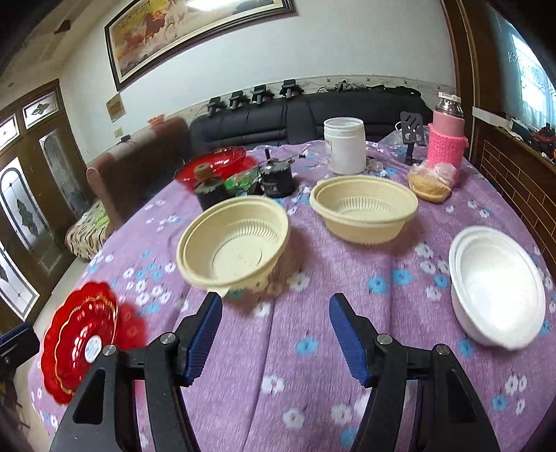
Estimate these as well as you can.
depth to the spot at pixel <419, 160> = 0.406 metres
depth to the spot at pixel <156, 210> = 0.464 metres
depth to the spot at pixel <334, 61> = 1.070 metres
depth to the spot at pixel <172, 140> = 1.476 metres
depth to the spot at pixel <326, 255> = 0.254 metres
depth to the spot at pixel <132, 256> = 0.341 metres
